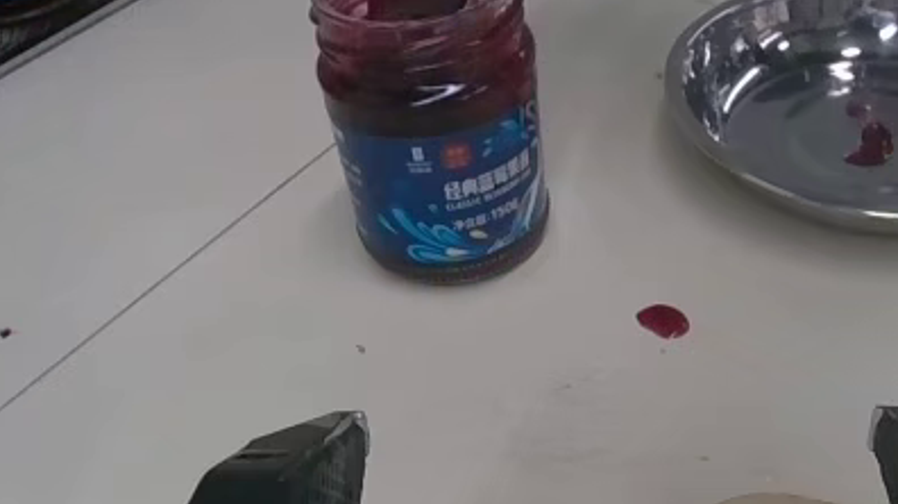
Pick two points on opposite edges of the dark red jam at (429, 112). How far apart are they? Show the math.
Physical size ≈ 5.4 cm
Endpoints: (331, 122), (537, 103)
Apparent size = sqrt((537 - 331)^2 + (122 - 103)^2) = 207 px
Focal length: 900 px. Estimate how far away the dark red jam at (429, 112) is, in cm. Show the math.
Distance = focal length * physical size / apparent size = 900 * 5.4 / 207 = 23.5 cm
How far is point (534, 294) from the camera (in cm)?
26.3
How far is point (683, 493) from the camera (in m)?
0.21
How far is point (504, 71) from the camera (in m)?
0.23
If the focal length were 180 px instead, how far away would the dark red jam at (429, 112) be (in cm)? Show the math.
Distance = focal length * physical size / apparent size = 180 * 5.4 / 207 = 4.7 cm
